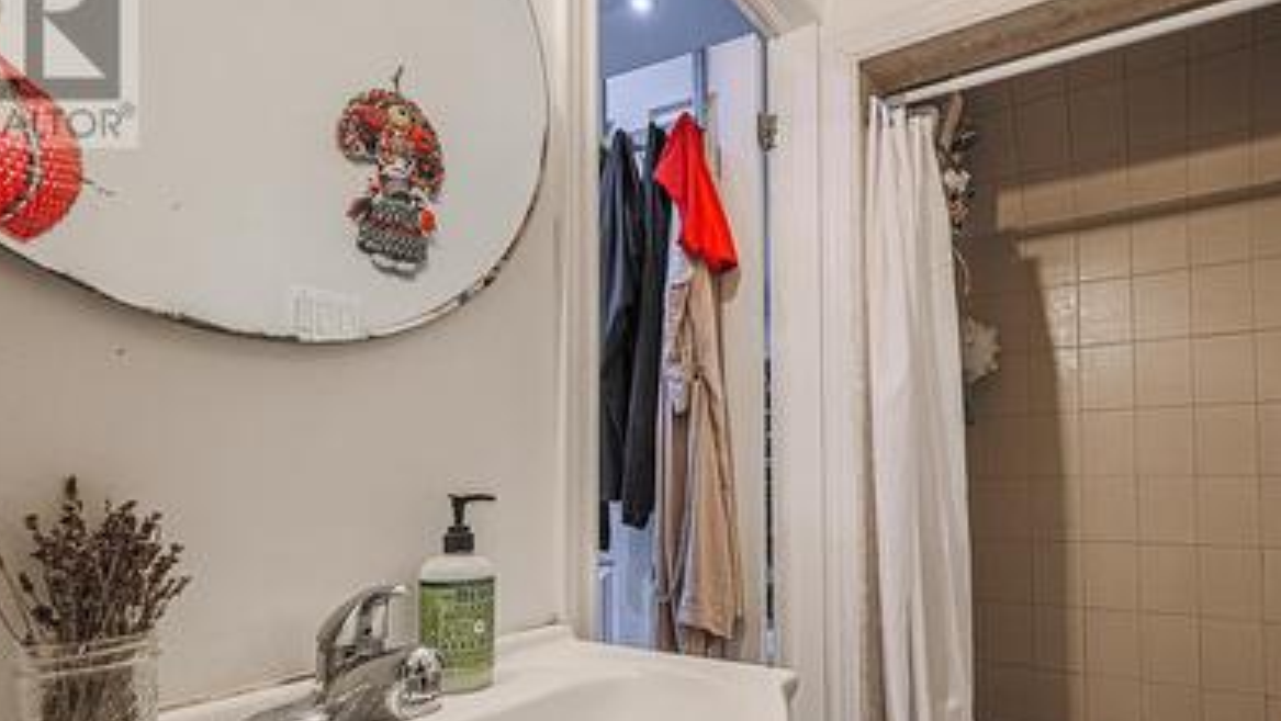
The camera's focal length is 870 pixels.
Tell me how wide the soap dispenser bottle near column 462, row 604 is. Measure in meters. Just about 0.08 m.
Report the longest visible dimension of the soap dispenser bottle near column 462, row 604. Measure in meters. It comes to about 0.20 m.
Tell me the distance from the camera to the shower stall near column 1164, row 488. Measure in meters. Approximately 2.15 m.
